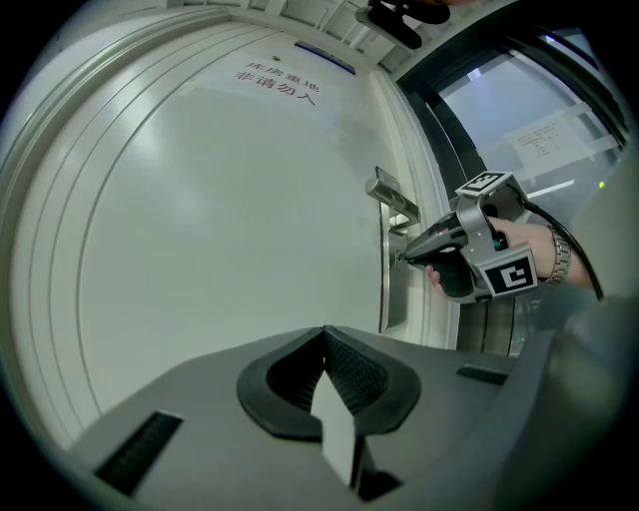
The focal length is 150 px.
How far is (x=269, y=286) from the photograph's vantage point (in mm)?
162

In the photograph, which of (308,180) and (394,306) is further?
(394,306)

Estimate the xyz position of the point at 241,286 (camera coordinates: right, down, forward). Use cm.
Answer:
(-8.5, 3.5, 14.8)

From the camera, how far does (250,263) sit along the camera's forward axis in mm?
156

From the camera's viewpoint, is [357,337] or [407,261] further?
[407,261]

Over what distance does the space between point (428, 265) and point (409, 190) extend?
0.696 ft

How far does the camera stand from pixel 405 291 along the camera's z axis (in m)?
0.262

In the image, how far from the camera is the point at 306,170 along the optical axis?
209 mm

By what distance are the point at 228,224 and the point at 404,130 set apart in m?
0.556

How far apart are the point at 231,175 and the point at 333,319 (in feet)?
0.751

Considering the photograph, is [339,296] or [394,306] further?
[394,306]

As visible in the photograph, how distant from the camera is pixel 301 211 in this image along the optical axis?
0.195 metres

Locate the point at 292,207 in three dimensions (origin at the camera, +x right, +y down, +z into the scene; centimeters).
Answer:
(-3.8, -6.2, 19.0)

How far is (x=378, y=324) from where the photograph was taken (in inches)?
9.05

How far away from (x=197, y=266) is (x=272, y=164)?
0.160 meters

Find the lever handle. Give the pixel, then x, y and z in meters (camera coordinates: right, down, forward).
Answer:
(390, 196), at (0.094, -0.079, 0.186)

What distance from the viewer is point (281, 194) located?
18.5 cm

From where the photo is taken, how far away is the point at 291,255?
18.0cm
